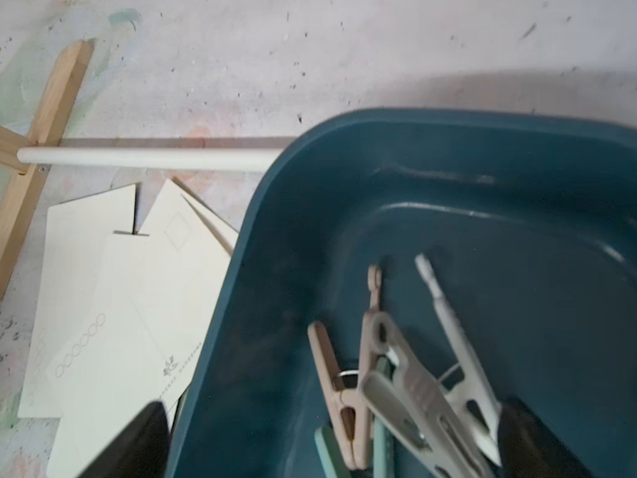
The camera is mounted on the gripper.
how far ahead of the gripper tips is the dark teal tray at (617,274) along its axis 6.8 centimeters.
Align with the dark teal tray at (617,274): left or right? Right.
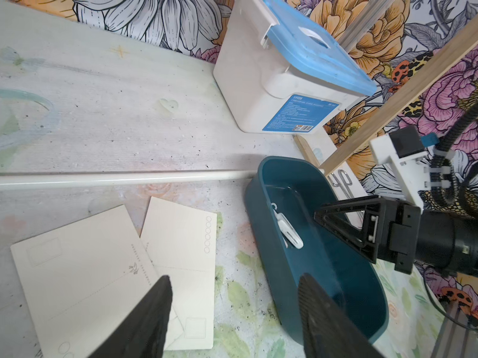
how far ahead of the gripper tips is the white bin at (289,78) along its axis 29.4 centimeters.
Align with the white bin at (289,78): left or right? Right.
